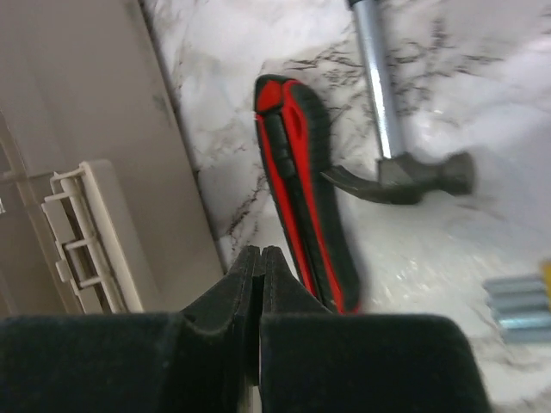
When you look at this photo, can you tell me which of the two, the spot at pixel column 127, row 20 or the spot at pixel column 313, row 175, is positioned farther away from the camera that took it?
The spot at pixel column 127, row 20.
I want to know how far the spot at pixel column 146, row 123 is from the camera.
22.3 centimeters.
In this picture, how far from the camera is the spot at pixel column 437, row 81?
13.7 centimeters.
Tell me the distance from the viewpoint to the spot at pixel column 53, row 25.
19.4 centimeters.
Any idea how far the spot at pixel column 127, row 20 is from the spot at pixel column 413, row 263?
23.6 centimeters.
What's the distance between the spot at pixel column 437, row 81 and the spot at pixel column 53, row 25?
21.1 centimeters.
Distance of the spot at pixel column 413, row 263 from camera < 11 centimeters?
No.
